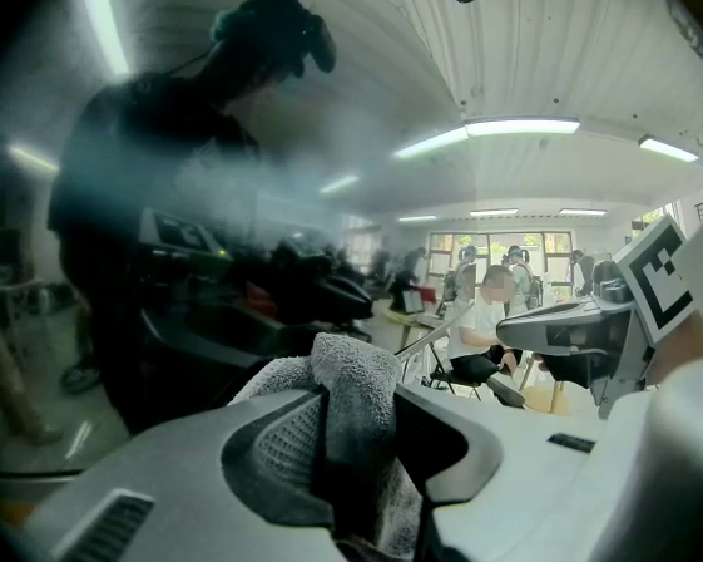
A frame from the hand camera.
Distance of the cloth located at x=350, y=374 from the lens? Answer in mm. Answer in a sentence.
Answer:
In camera coordinates, the cloth located at x=350, y=374 has a depth of 92 mm.
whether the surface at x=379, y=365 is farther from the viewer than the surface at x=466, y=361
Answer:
Nope.
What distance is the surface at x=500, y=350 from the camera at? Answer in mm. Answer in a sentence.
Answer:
As far as I can tell, the surface at x=500, y=350 is 1167 mm from the camera.
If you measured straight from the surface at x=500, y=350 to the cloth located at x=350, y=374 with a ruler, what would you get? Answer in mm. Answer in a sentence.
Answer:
The cloth located at x=350, y=374 lies at a distance from the surface at x=500, y=350 of about 1640 mm.
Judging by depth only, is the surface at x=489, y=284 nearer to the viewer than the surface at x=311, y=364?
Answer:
Nope.
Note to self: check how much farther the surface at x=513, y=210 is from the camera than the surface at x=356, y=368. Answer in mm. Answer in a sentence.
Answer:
From the camera, the surface at x=513, y=210 is more distant than the surface at x=356, y=368 by 3144 mm.
